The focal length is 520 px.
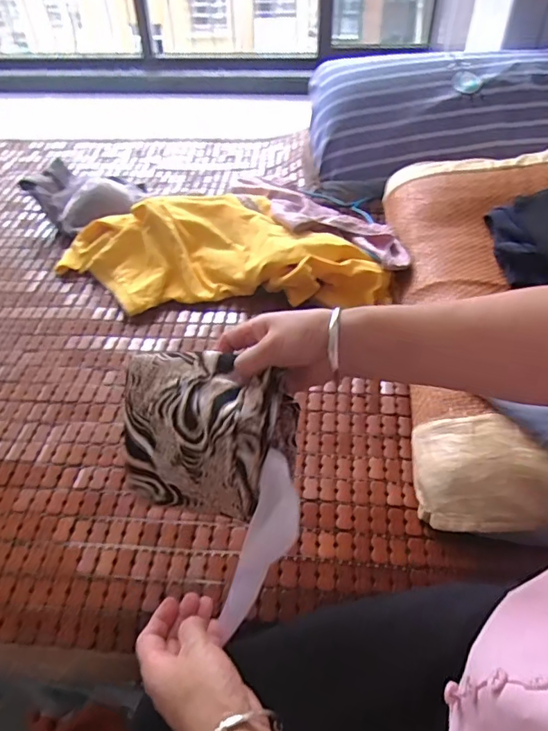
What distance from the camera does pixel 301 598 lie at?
478mm

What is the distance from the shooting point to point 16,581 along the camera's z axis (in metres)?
0.484

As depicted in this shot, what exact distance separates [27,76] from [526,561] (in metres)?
2.757

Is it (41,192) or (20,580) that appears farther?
(41,192)

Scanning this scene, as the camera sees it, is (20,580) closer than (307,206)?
Yes

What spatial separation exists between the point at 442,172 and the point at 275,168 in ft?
1.125

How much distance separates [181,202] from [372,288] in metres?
0.337

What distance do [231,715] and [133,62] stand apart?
96.37 inches

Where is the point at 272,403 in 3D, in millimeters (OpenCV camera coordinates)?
(-1, 32, 432)

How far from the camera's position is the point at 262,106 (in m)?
2.322

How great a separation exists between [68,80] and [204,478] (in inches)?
96.59

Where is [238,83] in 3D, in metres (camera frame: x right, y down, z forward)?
(-0.150, -1.208, 2.210)

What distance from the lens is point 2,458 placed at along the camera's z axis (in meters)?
0.579

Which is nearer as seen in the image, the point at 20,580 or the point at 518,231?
the point at 20,580

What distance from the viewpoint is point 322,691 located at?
0.382 metres

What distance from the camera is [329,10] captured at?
234.0 centimetres

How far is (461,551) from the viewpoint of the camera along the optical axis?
50.3 cm

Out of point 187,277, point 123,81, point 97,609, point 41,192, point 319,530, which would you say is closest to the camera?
point 97,609

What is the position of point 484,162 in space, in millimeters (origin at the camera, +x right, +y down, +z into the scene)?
(326, -315, 800)

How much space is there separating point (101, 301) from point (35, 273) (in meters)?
0.130

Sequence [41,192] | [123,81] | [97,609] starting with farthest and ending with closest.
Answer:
[123,81] → [41,192] → [97,609]

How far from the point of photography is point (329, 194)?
35.72 inches

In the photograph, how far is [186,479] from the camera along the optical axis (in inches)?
16.85
